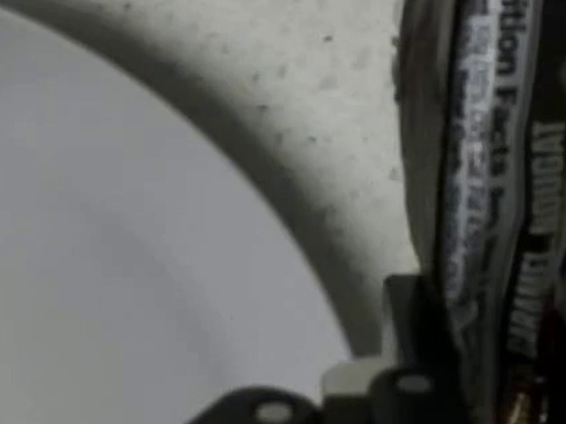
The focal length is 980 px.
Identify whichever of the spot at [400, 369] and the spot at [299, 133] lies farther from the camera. the spot at [299, 133]
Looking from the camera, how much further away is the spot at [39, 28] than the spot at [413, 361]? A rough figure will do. ~81 millimetres
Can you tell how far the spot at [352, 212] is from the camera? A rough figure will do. ~243 millimetres
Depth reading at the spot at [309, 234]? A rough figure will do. ~245 millimetres
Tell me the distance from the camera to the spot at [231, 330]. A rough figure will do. ~246 millimetres
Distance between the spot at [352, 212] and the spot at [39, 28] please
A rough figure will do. ~85 millimetres
